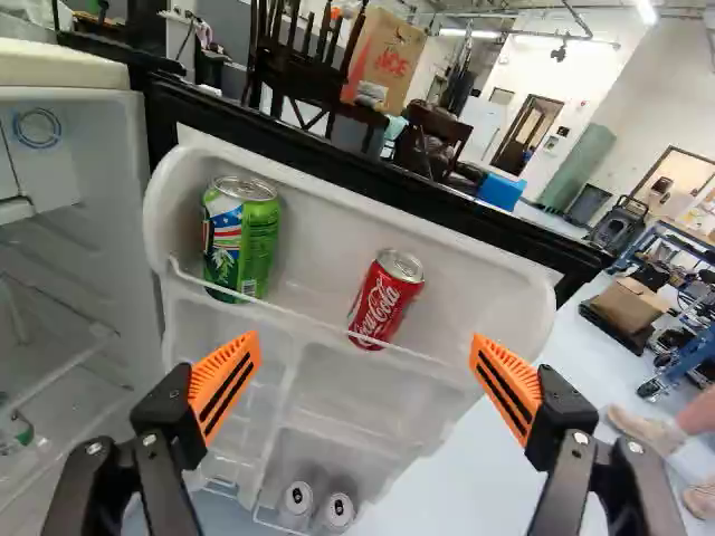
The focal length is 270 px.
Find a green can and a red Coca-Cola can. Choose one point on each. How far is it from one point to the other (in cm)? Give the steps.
Green can: at (241, 211), depth ≈ 22.2 cm
Red Coca-Cola can: at (393, 281), depth ≈ 24.1 cm
Difference in the image plane ≈ 14.1 cm
Depth difference = 24.1 − 22.2 = 1.9 cm
Straight-line distance = √(difference in the image plane² + depth difference²) = √(14.1² + 1.9²) = 14.2 cm
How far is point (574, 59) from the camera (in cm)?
461.3
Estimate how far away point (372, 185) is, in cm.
25.4
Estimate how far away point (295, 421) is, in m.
0.38
